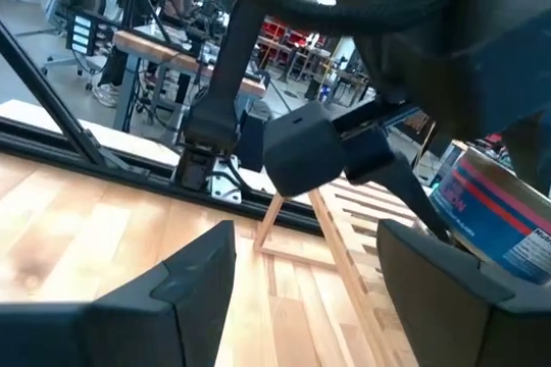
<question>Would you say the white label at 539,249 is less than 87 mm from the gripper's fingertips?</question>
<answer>no</answer>
